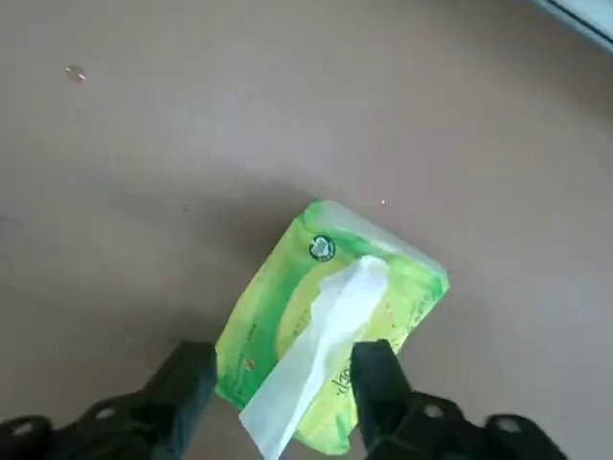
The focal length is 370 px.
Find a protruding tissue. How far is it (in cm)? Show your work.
Location: (326, 334)
Opposite edges: (294, 341), (339, 369)
Size in the image = √((339 − 294)² + (369 − 341)²) = 53 px
True size ≈ 2.9 cm
Depth = focal length × true size ÷ size in the image = 370 × 2.9 ÷ 53 = 20.2 cm
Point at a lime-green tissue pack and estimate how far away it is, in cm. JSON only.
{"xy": [331, 316], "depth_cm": 19.9}
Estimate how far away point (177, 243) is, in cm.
25.5
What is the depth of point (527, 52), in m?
0.26
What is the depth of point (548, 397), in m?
0.29
